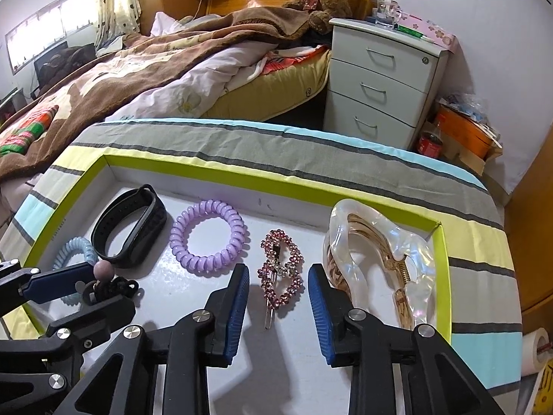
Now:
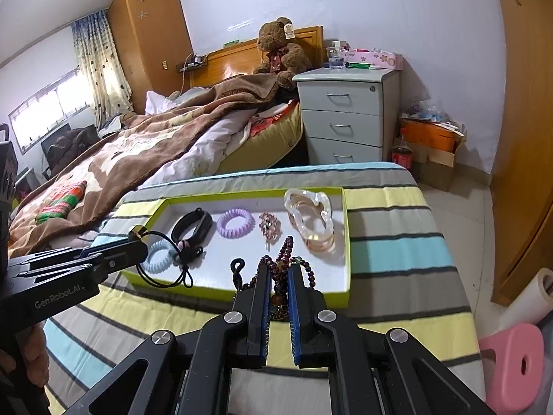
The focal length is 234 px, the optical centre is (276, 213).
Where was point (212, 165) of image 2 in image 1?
[205, 100]
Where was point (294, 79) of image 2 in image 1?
[331, 21]
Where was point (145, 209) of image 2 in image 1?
[85, 161]
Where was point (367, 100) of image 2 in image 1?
[415, 71]
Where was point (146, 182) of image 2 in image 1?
[115, 113]
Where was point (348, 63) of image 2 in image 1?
[397, 24]
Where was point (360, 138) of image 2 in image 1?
[393, 110]
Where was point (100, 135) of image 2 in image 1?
[98, 55]
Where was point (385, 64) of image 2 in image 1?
[439, 41]
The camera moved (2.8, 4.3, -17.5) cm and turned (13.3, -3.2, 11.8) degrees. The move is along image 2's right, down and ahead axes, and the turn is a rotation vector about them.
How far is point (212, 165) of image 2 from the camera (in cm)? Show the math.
Match in image 1: (205, 100)
Lens distortion: too large to triangulate
Estimated depth ≈ 75.3 cm
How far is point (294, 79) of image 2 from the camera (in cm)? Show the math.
Match in image 1: (331, 21)
Lens distortion: too large to triangulate
Estimated depth ≈ 90.1 cm
